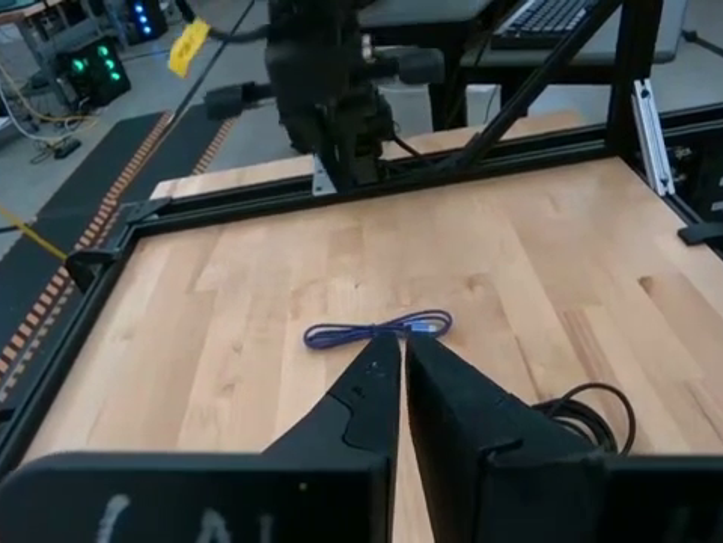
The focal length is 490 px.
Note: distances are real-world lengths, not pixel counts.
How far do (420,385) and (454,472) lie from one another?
1.9 cm

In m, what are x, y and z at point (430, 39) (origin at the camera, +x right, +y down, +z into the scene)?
(0.130, -0.440, 0.931)

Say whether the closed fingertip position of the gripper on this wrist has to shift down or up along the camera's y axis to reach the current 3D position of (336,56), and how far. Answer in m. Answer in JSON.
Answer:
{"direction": "up", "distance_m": 0.150}

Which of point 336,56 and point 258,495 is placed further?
point 336,56

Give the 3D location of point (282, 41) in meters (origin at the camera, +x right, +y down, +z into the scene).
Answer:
(-0.050, -0.146, 0.309)

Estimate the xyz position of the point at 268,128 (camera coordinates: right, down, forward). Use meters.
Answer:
(-0.595, -0.912, 3.126)

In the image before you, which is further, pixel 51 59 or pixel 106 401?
pixel 51 59

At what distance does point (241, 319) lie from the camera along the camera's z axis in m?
0.565

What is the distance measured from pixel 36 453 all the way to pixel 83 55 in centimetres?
457.6

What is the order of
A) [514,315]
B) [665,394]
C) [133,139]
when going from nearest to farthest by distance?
1. [665,394]
2. [514,315]
3. [133,139]

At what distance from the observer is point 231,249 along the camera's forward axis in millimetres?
681

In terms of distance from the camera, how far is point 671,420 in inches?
15.24

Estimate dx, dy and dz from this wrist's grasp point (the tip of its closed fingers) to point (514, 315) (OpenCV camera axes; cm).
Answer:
(14.7, 2.5, 39.0)

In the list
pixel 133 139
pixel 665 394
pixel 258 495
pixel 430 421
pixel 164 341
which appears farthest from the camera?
pixel 133 139

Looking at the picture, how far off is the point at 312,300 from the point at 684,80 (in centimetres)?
307.3

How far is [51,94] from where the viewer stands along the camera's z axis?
4.202 meters

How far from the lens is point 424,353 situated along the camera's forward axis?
0.092m

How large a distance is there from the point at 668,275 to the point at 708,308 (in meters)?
0.054

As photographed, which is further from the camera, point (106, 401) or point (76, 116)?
point (76, 116)

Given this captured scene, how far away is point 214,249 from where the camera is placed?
0.687 meters

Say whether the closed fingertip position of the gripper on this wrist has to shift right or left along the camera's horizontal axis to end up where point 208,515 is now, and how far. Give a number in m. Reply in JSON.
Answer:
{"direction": "left", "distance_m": 0.020}

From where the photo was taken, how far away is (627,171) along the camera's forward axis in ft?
2.182

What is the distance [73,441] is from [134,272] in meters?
0.269

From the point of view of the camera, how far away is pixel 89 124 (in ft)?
12.701

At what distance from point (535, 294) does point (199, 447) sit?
14.42 inches

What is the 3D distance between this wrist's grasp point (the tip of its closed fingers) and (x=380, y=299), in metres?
0.444

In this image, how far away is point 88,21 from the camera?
4.383 meters
